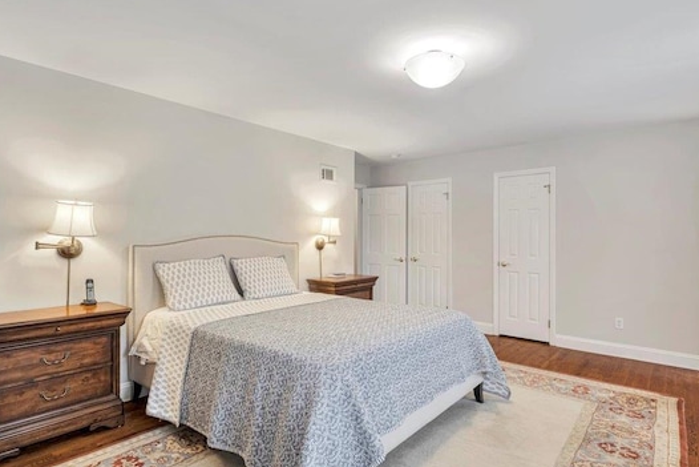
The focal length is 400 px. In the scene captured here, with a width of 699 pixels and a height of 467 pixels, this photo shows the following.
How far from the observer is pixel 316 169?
15.7 ft

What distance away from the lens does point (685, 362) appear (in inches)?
146

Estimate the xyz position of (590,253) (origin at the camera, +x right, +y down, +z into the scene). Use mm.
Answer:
(2670, 220, 4296)

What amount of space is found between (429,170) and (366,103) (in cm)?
246

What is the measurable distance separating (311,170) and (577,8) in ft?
10.6

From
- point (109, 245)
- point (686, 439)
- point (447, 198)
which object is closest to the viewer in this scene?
point (686, 439)

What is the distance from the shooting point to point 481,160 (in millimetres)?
5162

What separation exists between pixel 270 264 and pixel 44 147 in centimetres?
189

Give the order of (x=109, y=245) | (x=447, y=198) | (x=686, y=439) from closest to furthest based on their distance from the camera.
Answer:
1. (x=686, y=439)
2. (x=109, y=245)
3. (x=447, y=198)

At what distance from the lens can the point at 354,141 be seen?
4.83 metres

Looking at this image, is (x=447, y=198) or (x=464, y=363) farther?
(x=447, y=198)

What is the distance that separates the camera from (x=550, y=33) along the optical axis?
7.22 ft

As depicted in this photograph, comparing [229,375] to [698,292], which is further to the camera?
[698,292]

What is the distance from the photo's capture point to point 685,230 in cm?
374

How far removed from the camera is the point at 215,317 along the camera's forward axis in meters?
2.78

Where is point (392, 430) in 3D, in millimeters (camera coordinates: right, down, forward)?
(225, 1009, 2034)

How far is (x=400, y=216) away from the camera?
19.6 ft

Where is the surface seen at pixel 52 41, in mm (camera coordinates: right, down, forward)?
(-1743, -1127, 2458)

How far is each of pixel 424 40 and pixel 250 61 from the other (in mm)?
1139

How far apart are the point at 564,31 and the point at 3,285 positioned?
371cm

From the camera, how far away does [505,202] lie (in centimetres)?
496

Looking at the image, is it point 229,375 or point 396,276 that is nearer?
point 229,375

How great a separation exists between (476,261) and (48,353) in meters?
4.43
